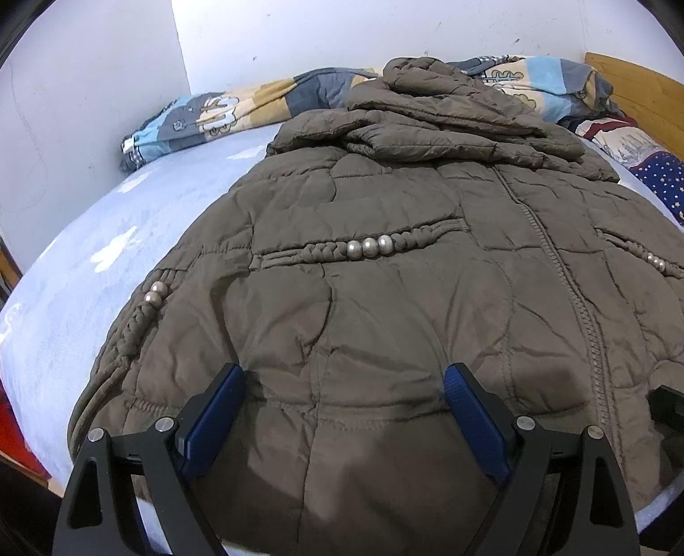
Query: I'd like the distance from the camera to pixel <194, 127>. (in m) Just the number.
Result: 0.633
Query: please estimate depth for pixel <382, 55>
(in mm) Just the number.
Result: 846
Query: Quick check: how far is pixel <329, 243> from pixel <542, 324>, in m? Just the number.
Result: 0.126
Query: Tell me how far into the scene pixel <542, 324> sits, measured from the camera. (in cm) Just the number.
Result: 10.6
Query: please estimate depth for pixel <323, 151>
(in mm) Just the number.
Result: 270
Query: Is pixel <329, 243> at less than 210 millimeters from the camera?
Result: Yes.
